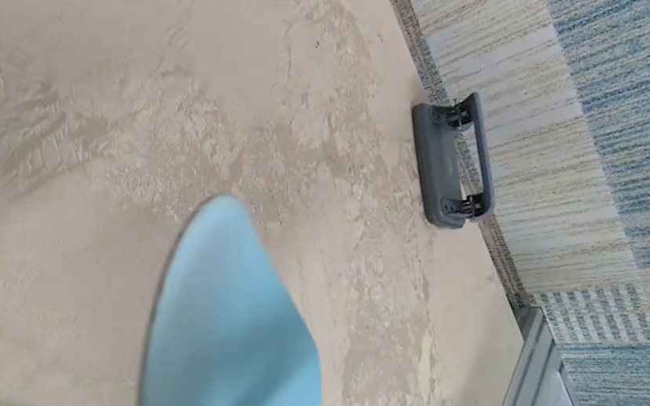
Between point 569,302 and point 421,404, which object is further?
point 569,302

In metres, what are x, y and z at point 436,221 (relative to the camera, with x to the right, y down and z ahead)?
(0.092, 0.017, 0.481)

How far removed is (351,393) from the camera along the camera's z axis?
0.351 metres

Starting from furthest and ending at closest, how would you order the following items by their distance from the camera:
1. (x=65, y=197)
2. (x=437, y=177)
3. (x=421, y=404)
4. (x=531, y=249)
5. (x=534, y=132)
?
1. (x=531, y=249)
2. (x=534, y=132)
3. (x=437, y=177)
4. (x=421, y=404)
5. (x=65, y=197)

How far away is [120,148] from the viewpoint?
0.828 ft

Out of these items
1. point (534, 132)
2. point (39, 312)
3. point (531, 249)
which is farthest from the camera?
point (531, 249)

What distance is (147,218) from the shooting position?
256 mm

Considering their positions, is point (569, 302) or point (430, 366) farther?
point (569, 302)

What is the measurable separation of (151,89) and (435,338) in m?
0.297

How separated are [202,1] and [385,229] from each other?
20.8cm

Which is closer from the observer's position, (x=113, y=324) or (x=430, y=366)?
(x=113, y=324)

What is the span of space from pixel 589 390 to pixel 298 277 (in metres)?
0.477

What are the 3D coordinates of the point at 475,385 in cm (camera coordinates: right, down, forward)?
(12.7, 15.1, 48.4)

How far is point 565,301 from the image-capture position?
0.625 metres

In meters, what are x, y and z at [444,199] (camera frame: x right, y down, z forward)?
(0.098, -0.002, 0.483)

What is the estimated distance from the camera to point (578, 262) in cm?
60.0

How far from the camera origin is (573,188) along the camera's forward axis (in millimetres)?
574

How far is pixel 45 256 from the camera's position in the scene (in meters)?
0.210

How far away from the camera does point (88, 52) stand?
0.822 feet

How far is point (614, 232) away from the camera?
57.3 centimetres

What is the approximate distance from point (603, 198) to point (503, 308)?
136 millimetres

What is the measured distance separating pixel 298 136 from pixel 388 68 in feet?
0.493

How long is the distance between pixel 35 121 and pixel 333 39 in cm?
25.7
